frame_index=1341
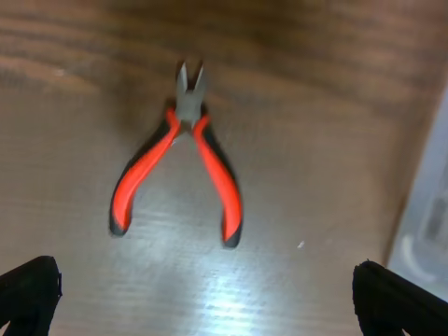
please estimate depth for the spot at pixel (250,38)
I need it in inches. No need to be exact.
7
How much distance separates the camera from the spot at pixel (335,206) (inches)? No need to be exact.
8
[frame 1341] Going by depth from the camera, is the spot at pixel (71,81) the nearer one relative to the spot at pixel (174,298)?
Yes.
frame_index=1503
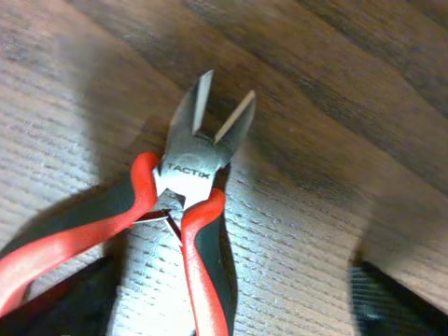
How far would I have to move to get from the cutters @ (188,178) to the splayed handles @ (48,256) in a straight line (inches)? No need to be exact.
2
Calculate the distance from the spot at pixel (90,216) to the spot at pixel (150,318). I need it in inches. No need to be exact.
2
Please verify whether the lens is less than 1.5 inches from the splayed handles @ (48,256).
No.
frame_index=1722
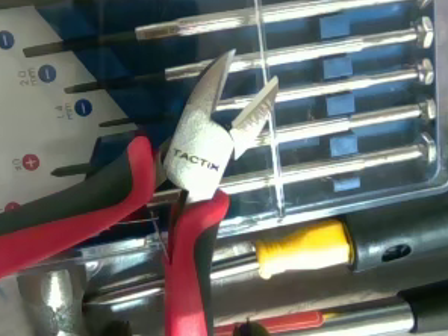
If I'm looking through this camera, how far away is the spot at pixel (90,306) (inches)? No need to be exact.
5
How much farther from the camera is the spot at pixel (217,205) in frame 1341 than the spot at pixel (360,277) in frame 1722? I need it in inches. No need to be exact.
2
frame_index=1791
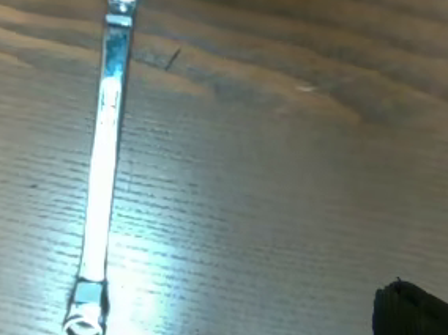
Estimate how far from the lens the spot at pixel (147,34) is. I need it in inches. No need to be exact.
8
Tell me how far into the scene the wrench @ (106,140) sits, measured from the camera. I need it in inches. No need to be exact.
8
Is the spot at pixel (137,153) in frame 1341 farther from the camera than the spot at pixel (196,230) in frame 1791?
No.
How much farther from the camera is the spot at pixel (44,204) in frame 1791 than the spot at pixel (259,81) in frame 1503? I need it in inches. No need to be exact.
6
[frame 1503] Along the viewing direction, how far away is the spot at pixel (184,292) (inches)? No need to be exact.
4
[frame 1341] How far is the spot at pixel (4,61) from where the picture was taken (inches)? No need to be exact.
6
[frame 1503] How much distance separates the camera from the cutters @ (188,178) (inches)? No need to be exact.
3
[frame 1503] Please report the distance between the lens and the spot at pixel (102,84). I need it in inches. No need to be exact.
3
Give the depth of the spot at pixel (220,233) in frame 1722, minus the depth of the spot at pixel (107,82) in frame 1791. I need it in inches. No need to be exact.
-3
